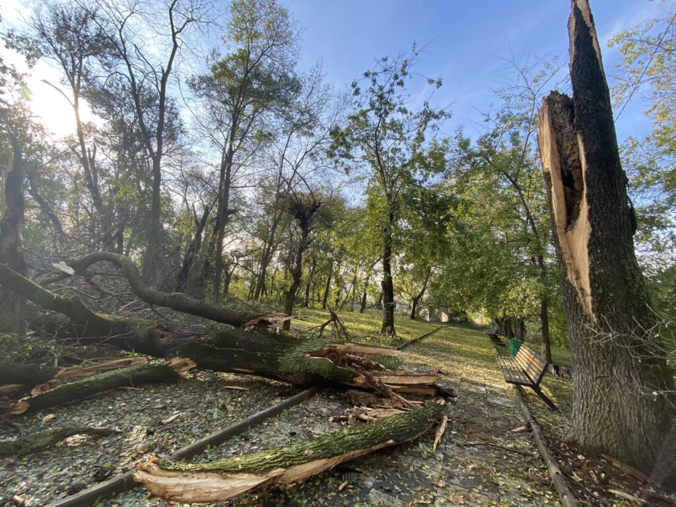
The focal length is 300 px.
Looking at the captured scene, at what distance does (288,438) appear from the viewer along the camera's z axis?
3176 mm

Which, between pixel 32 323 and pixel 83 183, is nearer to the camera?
pixel 32 323

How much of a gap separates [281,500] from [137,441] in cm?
161

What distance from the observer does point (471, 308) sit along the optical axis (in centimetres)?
1806

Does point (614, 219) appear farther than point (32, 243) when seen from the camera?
No

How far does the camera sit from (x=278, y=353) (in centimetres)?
471

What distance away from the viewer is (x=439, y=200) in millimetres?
10922

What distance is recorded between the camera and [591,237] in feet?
10.4

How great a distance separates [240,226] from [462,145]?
14426 millimetres

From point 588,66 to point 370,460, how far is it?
4.85m

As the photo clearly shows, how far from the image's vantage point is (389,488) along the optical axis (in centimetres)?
246

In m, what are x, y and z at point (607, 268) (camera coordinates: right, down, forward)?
(2.71, 0.15, 3.07)

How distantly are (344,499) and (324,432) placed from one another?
3.66 ft

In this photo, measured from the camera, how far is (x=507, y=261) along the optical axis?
28.7ft

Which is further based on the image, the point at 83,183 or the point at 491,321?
the point at 491,321

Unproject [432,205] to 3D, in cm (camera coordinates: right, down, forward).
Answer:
(341, -173, 1103)

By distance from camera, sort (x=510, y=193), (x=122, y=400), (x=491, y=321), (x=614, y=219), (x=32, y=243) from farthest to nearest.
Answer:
(x=491, y=321) > (x=510, y=193) > (x=32, y=243) > (x=122, y=400) > (x=614, y=219)

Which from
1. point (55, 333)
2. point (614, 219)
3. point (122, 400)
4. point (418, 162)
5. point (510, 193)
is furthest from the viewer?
point (418, 162)

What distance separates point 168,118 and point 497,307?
16.7 metres

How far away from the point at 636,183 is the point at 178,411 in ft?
37.6

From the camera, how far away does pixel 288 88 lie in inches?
496

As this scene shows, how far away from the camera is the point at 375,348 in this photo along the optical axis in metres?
5.27

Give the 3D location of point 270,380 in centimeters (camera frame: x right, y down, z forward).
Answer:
(-113, 214, 514)
